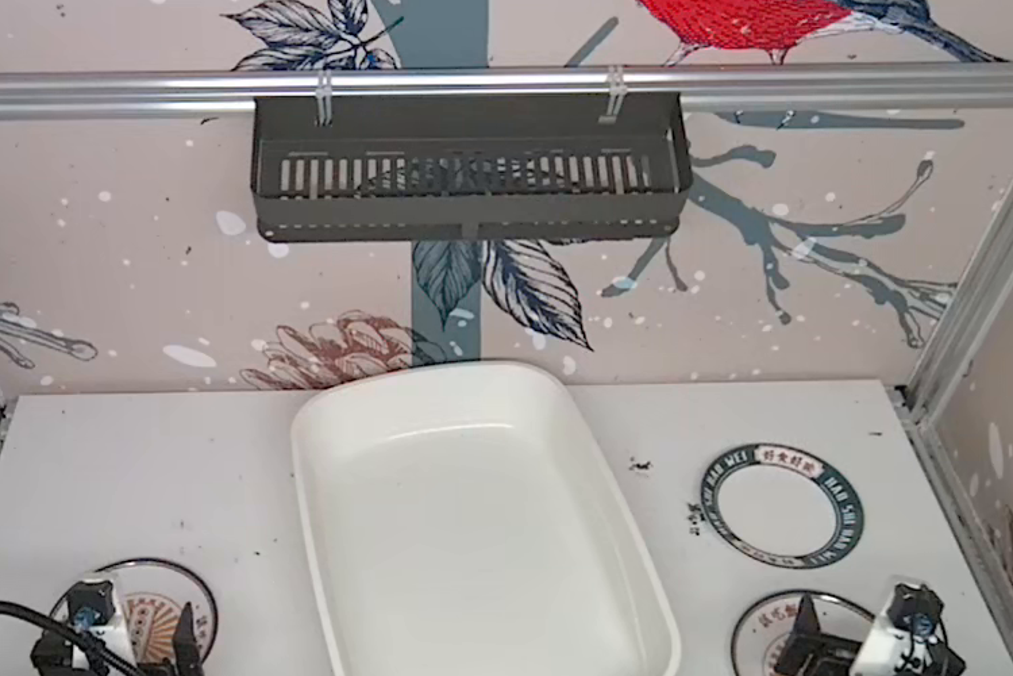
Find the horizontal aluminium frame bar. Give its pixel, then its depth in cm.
(246, 95), 93.0 cm
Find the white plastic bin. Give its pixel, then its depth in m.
(481, 561), 1.080 m
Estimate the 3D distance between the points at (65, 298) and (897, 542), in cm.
99.5
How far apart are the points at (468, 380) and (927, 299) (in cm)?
55.9
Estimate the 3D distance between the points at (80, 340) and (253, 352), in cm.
21.2
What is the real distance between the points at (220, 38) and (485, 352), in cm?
47.8
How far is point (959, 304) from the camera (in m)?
1.163
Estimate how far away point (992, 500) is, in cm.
113.2
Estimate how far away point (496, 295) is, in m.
1.174
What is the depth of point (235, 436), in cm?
123.8
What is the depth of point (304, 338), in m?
1.215
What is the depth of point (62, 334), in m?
1.205
